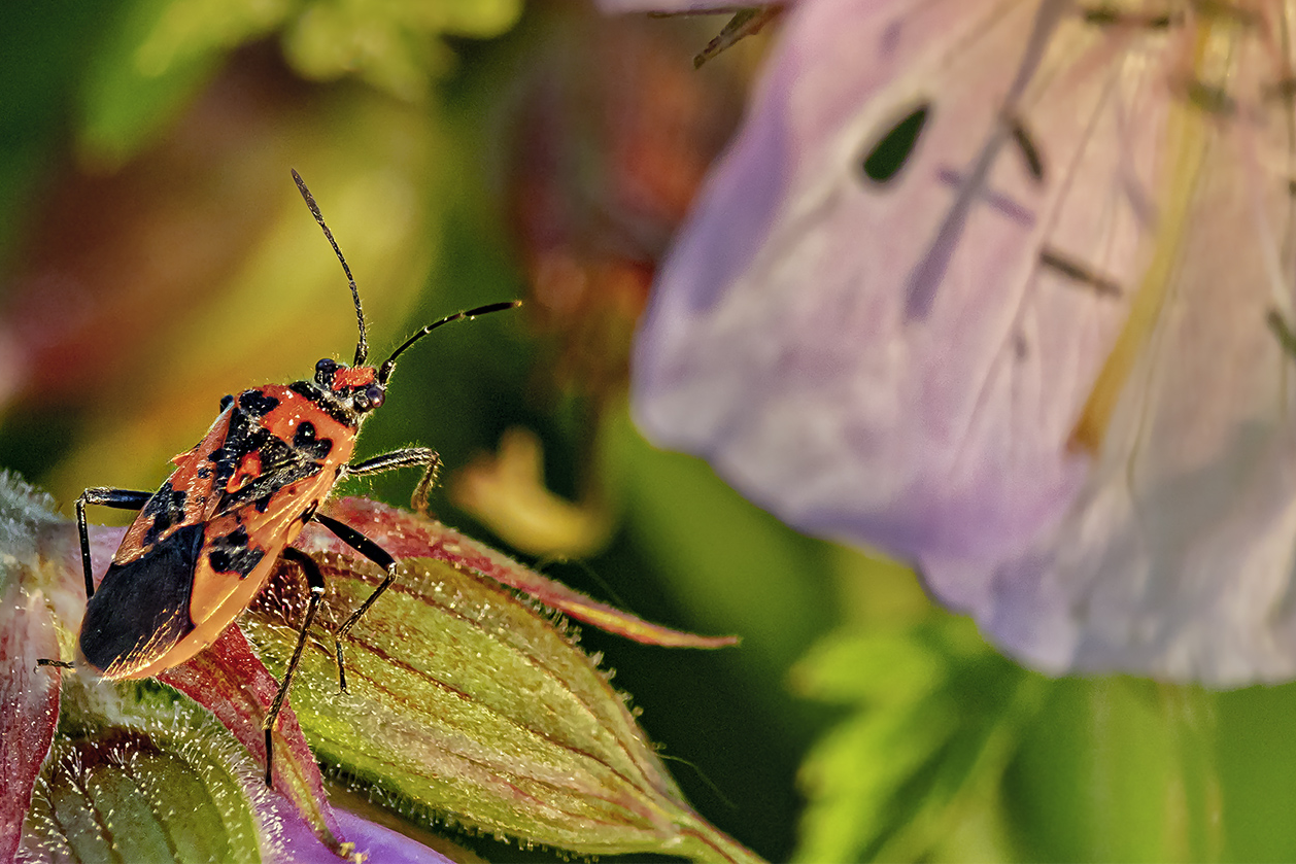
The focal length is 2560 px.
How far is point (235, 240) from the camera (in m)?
0.084
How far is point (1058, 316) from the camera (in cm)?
6.2
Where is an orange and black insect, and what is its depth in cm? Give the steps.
Location: (244, 512)
Endpoints: (101, 672), (487, 305)
Apparent span = √((487 − 101)² + (672 − 305)²) = 533 px
Actual span ≈ 1.2 cm
Depth = focal length × actual span / apparent span = 2560 × 1.2 / 533 = 5.8 cm
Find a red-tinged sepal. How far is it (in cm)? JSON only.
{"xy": [497, 569], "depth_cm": 6.0}
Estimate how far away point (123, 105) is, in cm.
7.6
